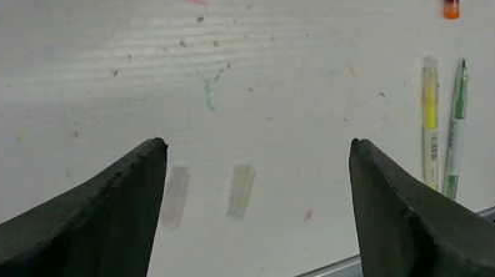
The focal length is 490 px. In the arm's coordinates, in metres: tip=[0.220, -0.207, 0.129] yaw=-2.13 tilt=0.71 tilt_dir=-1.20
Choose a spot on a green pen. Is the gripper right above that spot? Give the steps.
Green pen: at (460, 92)
Going straight down, the gripper lands at: (163, 57)
Gap right in the picture ≈ 0.222 m
Gap up in the picture ≈ -0.055 m
Picture right, in the arm's axes = (cos(yaw), sin(yaw)) = (cos(-2.13), sin(-2.13)) = (-0.531, -0.848)
Picture up, in the arm's axes = (-sin(yaw), cos(yaw)) = (0.848, -0.531)
Move = gap right × picture right + gap up × picture up = 0.222 × (-0.531, -0.848) + (-0.055) × (0.848, -0.531) = (-0.165, -0.159) m
Goal = tip + move = (0.220, -0.207) + (-0.165, -0.159) = (0.055, -0.366) m
Distance to move = √((-0.165)² + (-0.159)²) = 0.229 m
Lined up (within 0.02 m)? 0.229 ≥ 0.02, so no
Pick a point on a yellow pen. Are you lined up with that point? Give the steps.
Yellow pen: at (429, 66)
Going straight down, the gripper lands at: (163, 57)
Gap right in the picture ≈ 0.187 m
Gap up in the picture ≈ -0.029 m
Picture right, in the arm's axes = (cos(yaw), sin(yaw)) = (cos(-2.13), sin(-2.13)) = (-0.531, -0.848)
Picture up, in the arm's axes = (-sin(yaw), cos(yaw)) = (0.848, -0.531)
Move = gap right × picture right + gap up × picture up = 0.187 × (-0.531, -0.848) + (-0.029) × (0.848, -0.531) = (-0.124, -0.143) m
Goal = tip + move = (0.220, -0.207) + (-0.124, -0.143) = (0.096, -0.350) m
Distance to move = √((-0.124)² + (-0.143)²) = 0.189 m
Lined up (within 0.02 m)? 0.189 ≥ 0.02, so no
